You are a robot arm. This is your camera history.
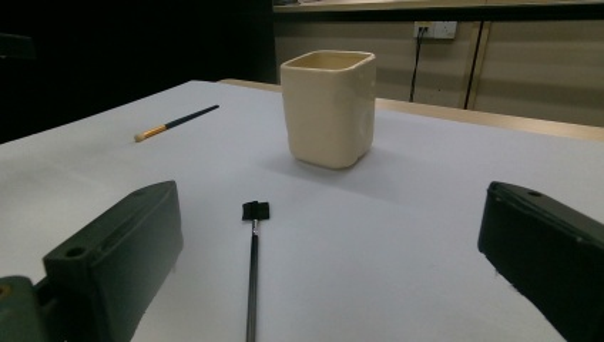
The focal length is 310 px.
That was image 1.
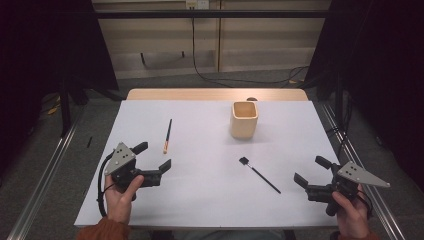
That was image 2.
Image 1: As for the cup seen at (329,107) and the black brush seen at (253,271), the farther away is the cup.
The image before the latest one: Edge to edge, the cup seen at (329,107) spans 9.7 centimeters.
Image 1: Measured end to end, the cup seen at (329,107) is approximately 13.7 centimeters.
